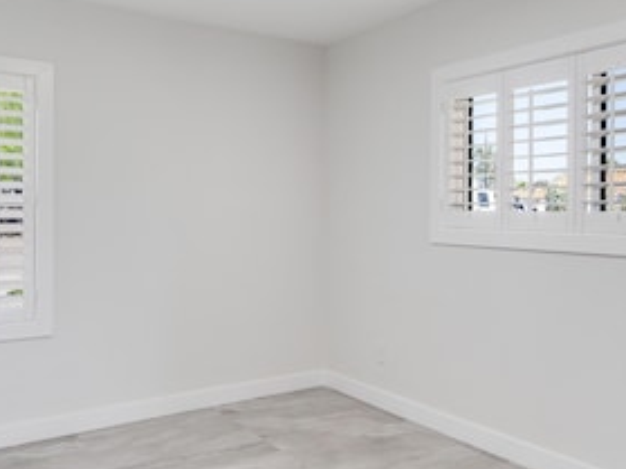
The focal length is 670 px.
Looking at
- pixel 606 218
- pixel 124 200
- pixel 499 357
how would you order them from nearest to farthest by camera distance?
pixel 606 218, pixel 499 357, pixel 124 200

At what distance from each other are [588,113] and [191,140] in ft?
8.35

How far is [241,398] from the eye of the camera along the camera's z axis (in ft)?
15.5

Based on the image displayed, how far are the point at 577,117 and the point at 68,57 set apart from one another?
114 inches

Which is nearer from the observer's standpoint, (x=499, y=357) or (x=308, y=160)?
(x=499, y=357)

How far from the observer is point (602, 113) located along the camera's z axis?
9.87ft

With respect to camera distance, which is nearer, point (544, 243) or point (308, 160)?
point (544, 243)

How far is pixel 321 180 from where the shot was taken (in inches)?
201

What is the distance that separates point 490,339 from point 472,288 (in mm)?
309

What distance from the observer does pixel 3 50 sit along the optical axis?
3.90 m

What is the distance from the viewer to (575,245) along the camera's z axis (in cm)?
315

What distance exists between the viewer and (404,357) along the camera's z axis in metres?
4.33

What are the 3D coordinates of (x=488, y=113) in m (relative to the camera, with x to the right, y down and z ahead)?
(0.98, -0.67, 3.67)

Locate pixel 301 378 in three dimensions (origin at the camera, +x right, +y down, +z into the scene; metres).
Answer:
(-0.07, 1.06, 5.02)

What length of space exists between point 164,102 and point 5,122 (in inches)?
37.1

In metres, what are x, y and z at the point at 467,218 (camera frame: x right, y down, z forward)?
(0.90, -0.09, 3.82)

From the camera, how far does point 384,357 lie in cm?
451

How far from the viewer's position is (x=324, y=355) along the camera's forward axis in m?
5.12

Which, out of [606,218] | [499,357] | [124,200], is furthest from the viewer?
[124,200]

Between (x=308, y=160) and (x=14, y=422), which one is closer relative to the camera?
(x=14, y=422)

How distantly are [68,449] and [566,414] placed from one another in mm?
2664

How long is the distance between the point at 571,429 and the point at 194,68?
3.17m

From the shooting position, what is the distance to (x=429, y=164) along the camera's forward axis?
408 centimetres
